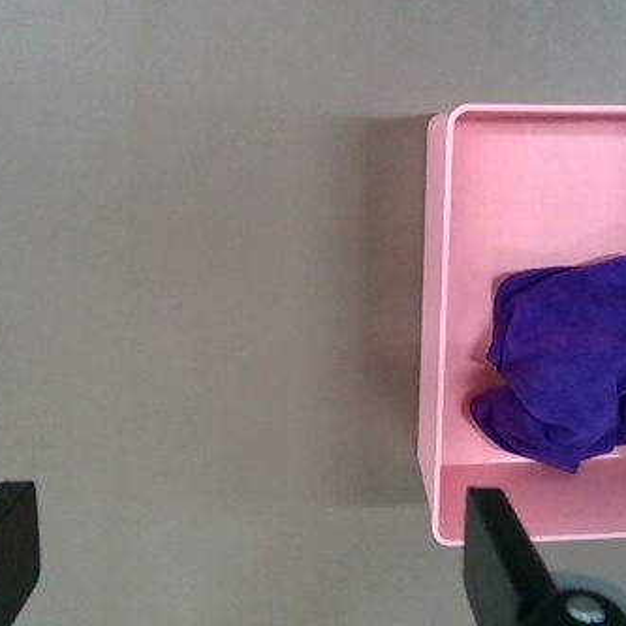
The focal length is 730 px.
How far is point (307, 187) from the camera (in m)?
0.578
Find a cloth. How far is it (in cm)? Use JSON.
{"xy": [585, 346], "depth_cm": 56.6}
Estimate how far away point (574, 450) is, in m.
0.580
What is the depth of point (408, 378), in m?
0.617
